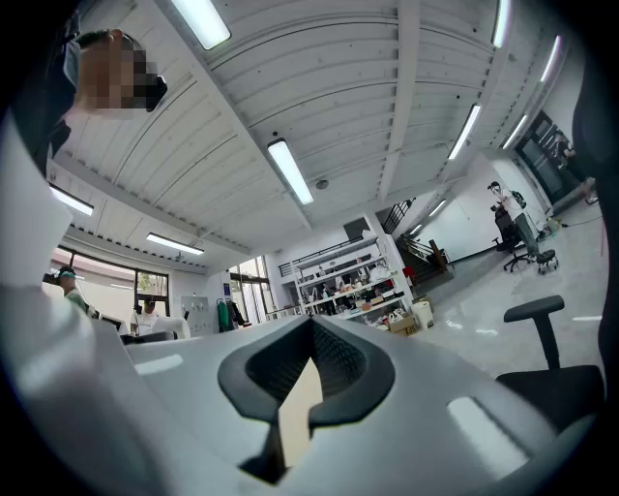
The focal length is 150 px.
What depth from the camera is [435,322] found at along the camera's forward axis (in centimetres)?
173.0

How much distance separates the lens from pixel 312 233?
3513mm

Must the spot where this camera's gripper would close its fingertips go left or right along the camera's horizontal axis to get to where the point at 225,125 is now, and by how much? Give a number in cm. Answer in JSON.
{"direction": "left", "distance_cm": 90.8}

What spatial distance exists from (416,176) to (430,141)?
3.421 feet

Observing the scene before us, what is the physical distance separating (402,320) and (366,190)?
101.61 inches

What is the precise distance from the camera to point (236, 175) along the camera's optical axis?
1762 mm

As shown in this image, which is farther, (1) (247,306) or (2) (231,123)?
(1) (247,306)

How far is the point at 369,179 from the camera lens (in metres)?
2.665

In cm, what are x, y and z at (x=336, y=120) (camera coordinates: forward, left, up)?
(145.2, -26.8, 149.1)

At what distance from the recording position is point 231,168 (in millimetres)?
1631

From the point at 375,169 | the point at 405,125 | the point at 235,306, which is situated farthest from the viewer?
the point at 235,306

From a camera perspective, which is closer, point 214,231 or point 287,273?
point 214,231

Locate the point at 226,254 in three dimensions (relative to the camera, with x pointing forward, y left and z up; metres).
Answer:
(3.651, 2.387, -0.290)

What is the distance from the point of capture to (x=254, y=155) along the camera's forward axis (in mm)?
1431

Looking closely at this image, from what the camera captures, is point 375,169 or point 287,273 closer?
point 375,169

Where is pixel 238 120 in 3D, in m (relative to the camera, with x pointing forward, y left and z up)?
(1.025, 0.700, 1.141)

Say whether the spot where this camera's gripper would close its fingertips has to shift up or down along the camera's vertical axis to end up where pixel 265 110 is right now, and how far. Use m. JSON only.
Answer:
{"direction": "up", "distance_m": 1.414}

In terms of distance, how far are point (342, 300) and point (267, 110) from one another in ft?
13.192

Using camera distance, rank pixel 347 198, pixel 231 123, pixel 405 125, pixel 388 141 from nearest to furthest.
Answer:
pixel 231 123 → pixel 405 125 → pixel 388 141 → pixel 347 198

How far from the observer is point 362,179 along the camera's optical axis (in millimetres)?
2609

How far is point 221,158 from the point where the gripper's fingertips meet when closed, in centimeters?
206.0

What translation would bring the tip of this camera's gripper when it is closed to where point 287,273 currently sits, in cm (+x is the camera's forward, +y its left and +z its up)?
(461.9, 85.8, -93.7)

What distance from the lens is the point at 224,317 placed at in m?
3.913

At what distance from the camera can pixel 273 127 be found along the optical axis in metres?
1.344

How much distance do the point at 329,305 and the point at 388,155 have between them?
146.20 inches

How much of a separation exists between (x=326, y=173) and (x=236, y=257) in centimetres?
322.0

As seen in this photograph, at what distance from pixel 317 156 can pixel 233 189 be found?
1330 mm
